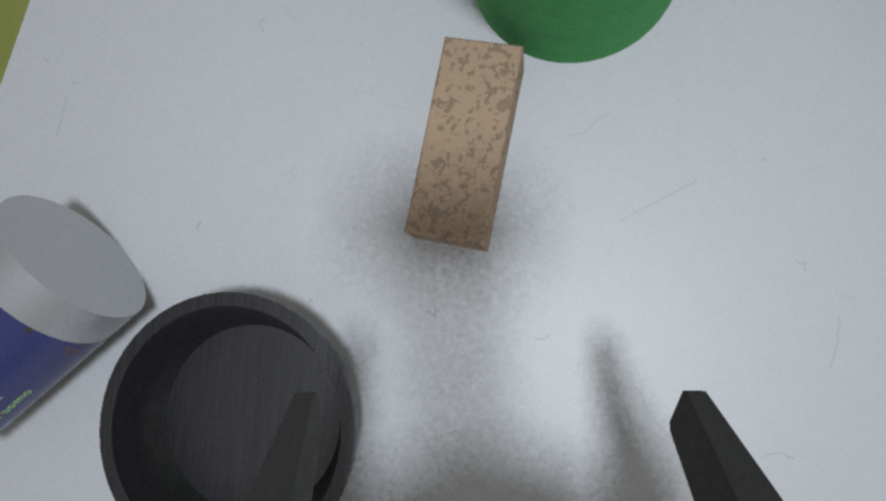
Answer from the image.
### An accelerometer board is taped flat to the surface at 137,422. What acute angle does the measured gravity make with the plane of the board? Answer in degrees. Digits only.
21

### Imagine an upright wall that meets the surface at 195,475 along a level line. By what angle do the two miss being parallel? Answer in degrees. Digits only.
90

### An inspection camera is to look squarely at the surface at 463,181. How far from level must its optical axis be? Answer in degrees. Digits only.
90

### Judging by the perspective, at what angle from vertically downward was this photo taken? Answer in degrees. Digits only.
10

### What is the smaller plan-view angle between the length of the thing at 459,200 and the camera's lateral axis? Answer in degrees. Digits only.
78

